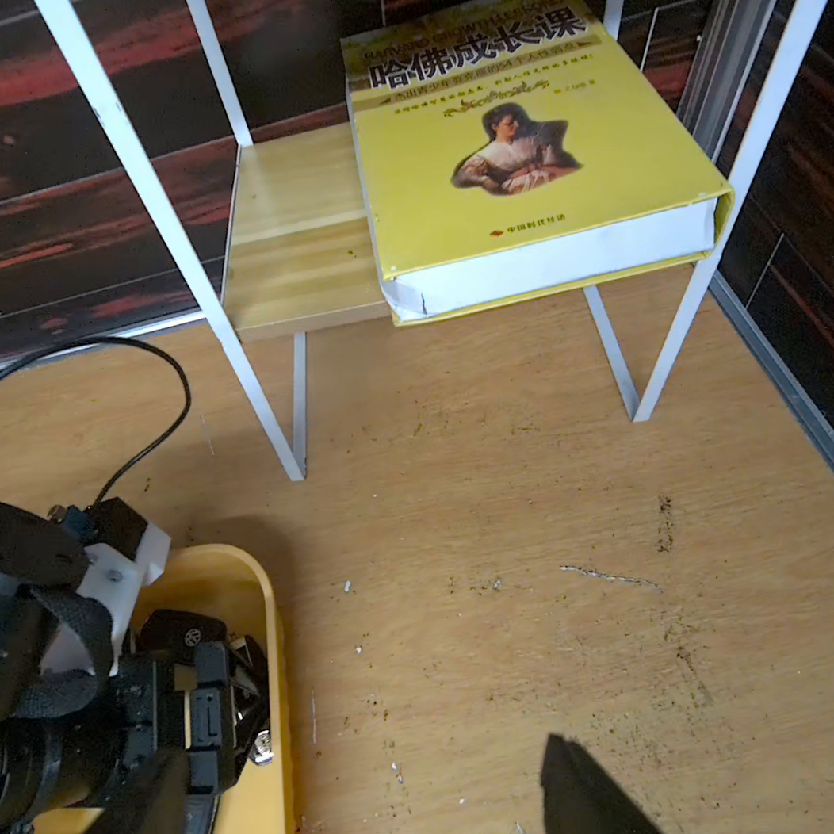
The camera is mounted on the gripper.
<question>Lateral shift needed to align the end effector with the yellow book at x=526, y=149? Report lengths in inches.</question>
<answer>It comes to 3.7in right.</answer>
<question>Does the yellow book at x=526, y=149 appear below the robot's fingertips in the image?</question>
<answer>No.</answer>
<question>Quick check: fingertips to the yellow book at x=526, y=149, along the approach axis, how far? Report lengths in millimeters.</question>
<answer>The yellow book at x=526, y=149 is 278mm ahead.</answer>
